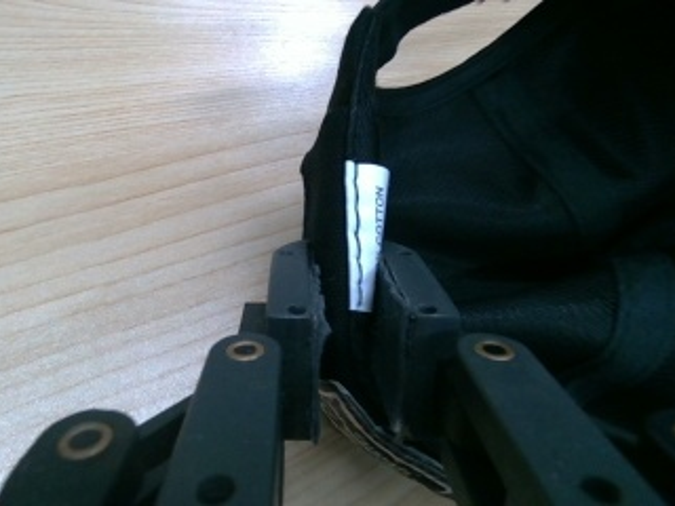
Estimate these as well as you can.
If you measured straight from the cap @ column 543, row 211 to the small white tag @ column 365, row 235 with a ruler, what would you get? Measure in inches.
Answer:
Just about 2.7in.
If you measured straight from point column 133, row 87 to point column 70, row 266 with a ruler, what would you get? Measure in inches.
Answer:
Just about 3.1in.
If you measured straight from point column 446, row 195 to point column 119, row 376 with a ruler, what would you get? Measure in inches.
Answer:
Just about 3.9in.
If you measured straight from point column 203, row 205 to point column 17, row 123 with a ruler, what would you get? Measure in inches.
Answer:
Just about 2.7in.
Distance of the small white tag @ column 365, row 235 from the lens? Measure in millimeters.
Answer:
I'd say 91mm.
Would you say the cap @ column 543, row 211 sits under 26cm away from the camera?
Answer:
yes
